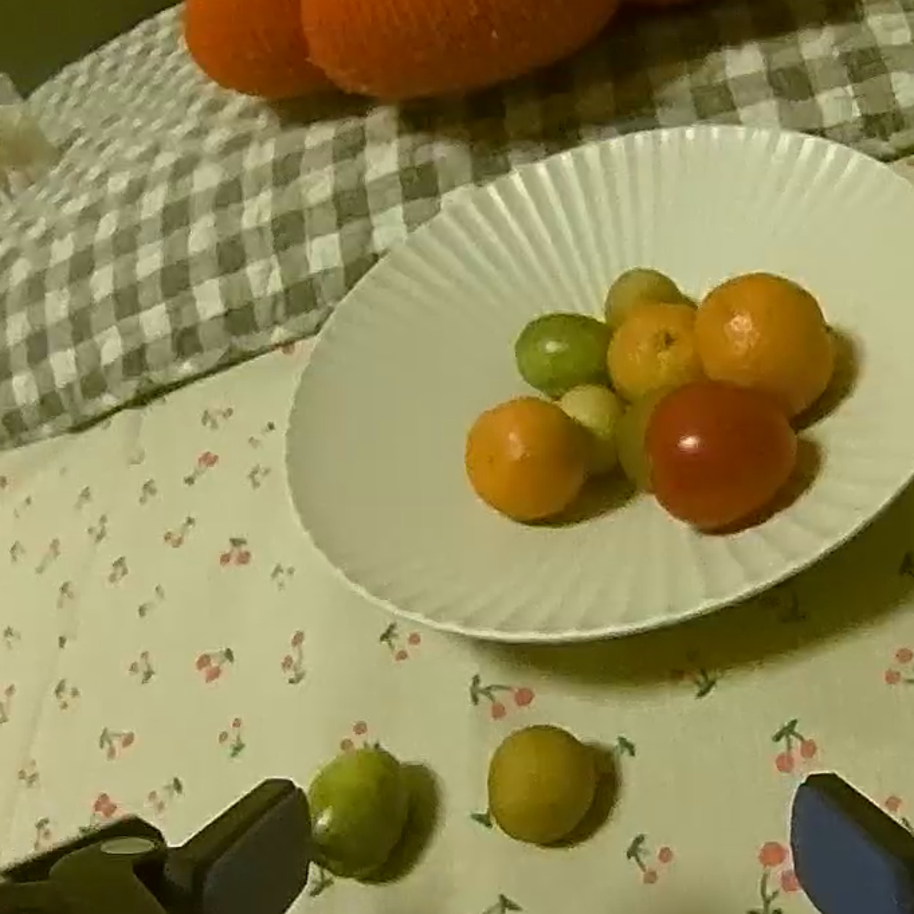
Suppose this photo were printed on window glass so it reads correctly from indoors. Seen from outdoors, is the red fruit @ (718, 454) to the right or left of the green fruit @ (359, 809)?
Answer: left
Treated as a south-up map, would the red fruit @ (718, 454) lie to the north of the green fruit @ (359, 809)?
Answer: no
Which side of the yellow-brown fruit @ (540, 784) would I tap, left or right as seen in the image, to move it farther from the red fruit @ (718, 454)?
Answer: right
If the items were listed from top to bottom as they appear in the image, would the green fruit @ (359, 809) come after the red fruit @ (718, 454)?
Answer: yes
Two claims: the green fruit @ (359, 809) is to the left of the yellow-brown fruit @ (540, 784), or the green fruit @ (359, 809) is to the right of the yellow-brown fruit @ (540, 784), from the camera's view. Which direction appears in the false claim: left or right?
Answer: right
